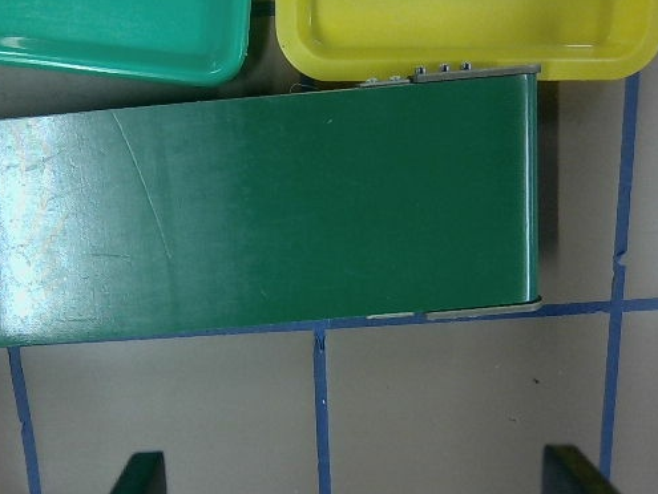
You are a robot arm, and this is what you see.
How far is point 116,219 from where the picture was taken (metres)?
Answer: 0.392 metres or so.
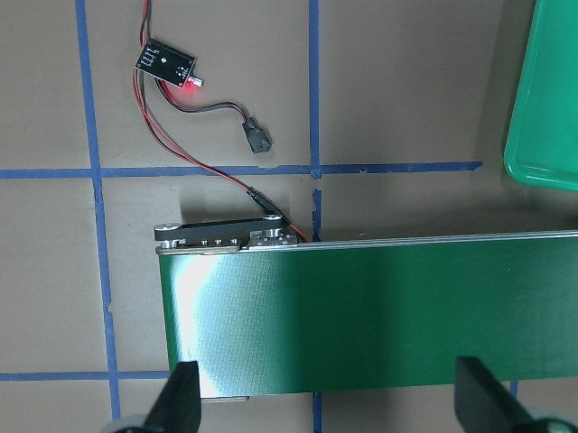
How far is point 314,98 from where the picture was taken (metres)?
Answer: 0.448 metres or so.
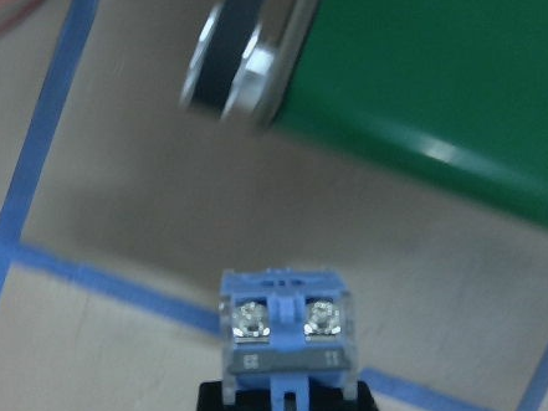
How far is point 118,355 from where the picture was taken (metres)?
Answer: 0.239 metres or so.
